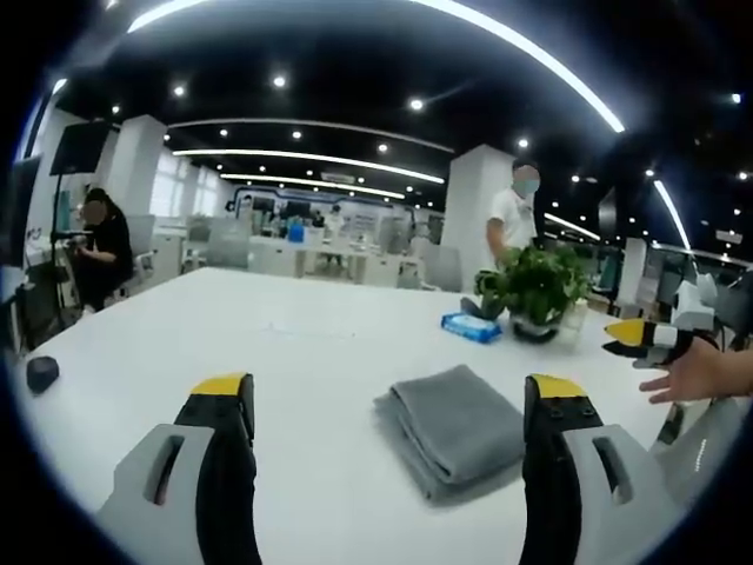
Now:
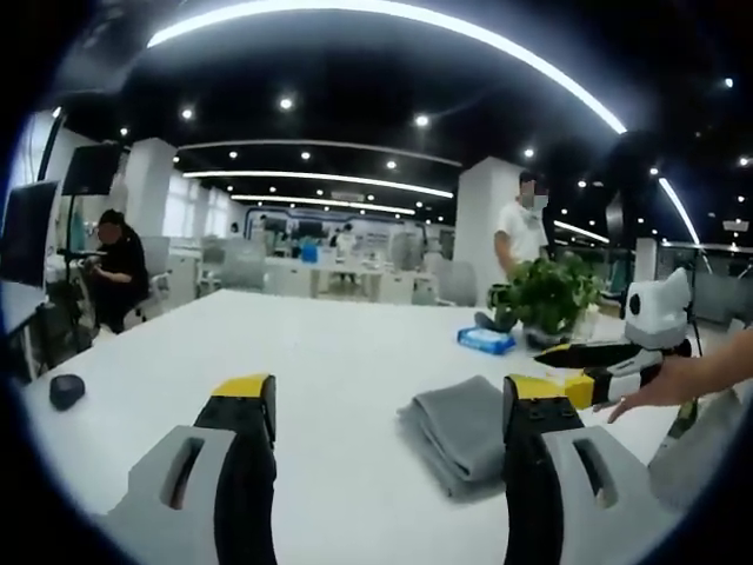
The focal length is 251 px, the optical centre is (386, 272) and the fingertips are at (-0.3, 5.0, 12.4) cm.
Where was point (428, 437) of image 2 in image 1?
[406, 431]
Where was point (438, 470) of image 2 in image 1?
[415, 469]
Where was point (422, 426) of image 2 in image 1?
[400, 419]
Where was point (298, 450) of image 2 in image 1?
[275, 437]
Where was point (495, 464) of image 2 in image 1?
[484, 464]
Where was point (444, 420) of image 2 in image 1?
[423, 414]
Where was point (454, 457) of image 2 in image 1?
[434, 455]
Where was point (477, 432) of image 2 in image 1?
[458, 428]
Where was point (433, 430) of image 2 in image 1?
[412, 424]
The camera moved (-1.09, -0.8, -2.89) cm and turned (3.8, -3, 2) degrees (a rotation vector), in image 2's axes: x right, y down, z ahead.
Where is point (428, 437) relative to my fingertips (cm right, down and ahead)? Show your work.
In image 1: (406, 431)
Lens distortion: too large to triangulate
Depth by eye ≈ 27.1 cm
Right of the camera ≈ 5.5 cm
Down from the camera ≈ 21.4 cm
From the fingertips = (right, down, depth) - fingertips = (5.5, 21.4, 27.1) - (-0.3, 5.0, 12.4) = (5.8, 16.4, 14.7) cm
Is that point where the fingertips would close? no
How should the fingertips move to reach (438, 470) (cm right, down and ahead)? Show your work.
In image 1: (415, 469)
Lens distortion: too large to triangulate
Depth by eye ≈ 22.7 cm
Right of the camera ≈ 6.3 cm
Down from the camera ≈ 23.8 cm
From the fingertips = (right, down, depth) - fingertips = (6.3, 23.8, 22.7) - (-0.3, 5.0, 12.4) = (6.6, 18.8, 10.3) cm
Is that point where the fingertips would close? no
